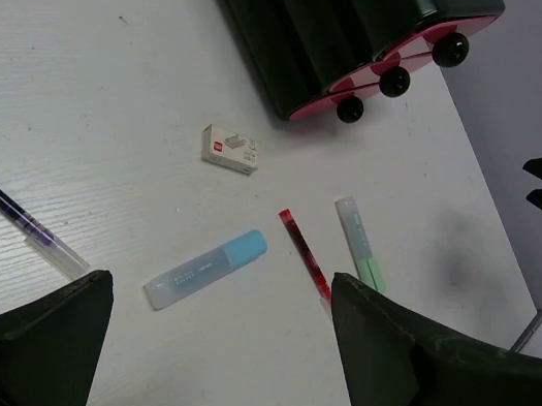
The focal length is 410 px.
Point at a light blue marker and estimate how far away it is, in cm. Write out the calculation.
Location: (206, 269)
Edge pixels: (199, 255), (212, 282)
Apparent size = √((212 − 199)² + (282 − 255)²) = 30 px
True size ≈ 2.5 cm
Distance = focal length × true size ÷ apparent size = 410 × 2.5 ÷ 30 = 34.2 cm
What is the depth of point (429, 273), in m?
0.54
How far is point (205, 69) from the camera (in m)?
0.40
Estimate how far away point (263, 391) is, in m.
0.35
